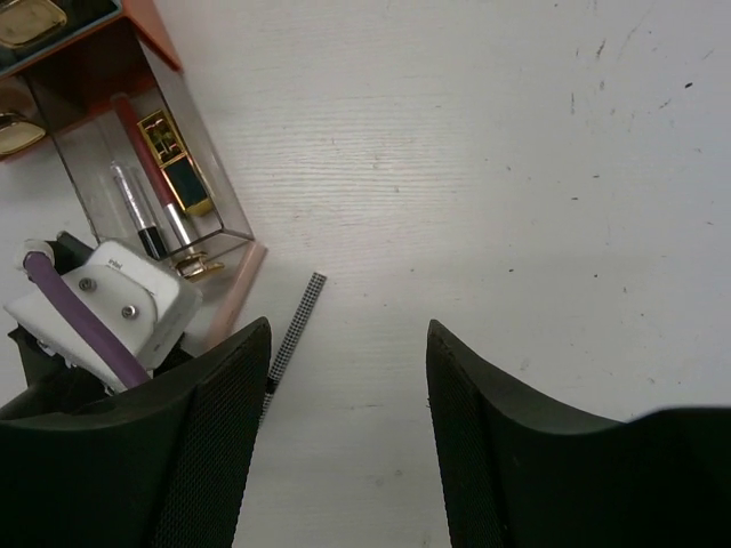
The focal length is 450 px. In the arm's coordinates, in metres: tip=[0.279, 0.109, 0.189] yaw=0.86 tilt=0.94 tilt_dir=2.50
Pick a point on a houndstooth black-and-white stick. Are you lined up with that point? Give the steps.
Houndstooth black-and-white stick: at (318, 280)
Going straight down, the gripper lands at: (379, 315)
Error right in the picture ≈ -0.044 m
Error up in the picture ≈ 0.025 m
Picture right, in the arm's axes = (cos(yaw), sin(yaw)) = (cos(0.86), sin(0.86)) = (0.652, 0.758)
Picture up, in the arm's axes = (-sin(yaw), cos(yaw)) = (-0.758, 0.652)
Move = error right × picture right + error up × picture up = -0.044 × (0.652, 0.758) + 0.025 × (-0.758, 0.652) = (-0.048, -0.017) m
New position = tip + move = (0.279, 0.109) + (-0.048, -0.017) = (0.231, 0.092) m
Length of the move = √((-0.048)² + (-0.017)²) = 0.051 m
Lined up (within 0.02 m)? 0.051 ≥ 0.02, so no
